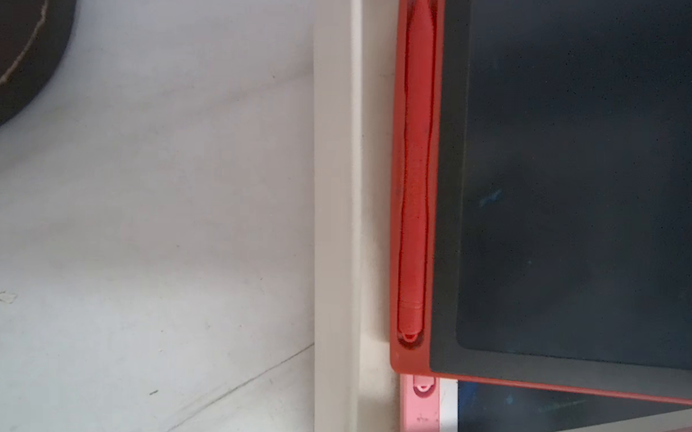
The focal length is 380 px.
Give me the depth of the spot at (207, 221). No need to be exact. 0.15m, roughly.
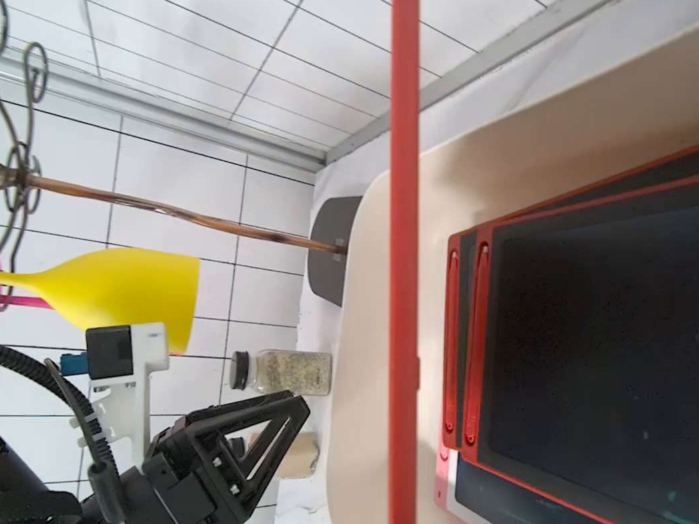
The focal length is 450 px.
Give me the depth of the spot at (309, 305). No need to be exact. 0.69m, roughly.
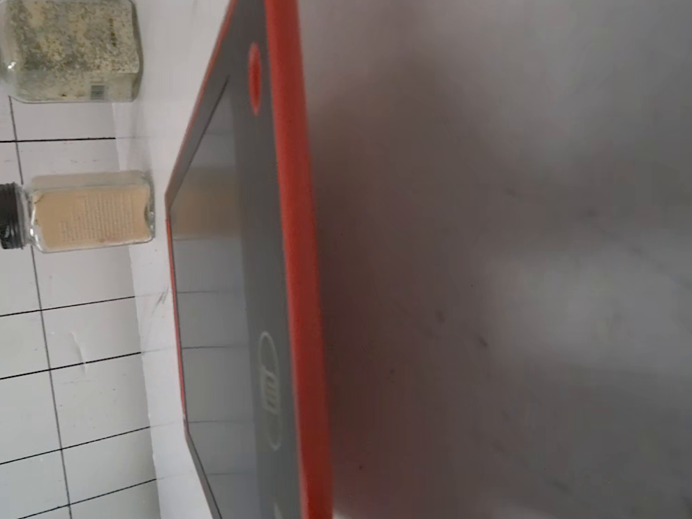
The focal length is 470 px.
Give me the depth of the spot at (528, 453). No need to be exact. 0.09m, roughly.
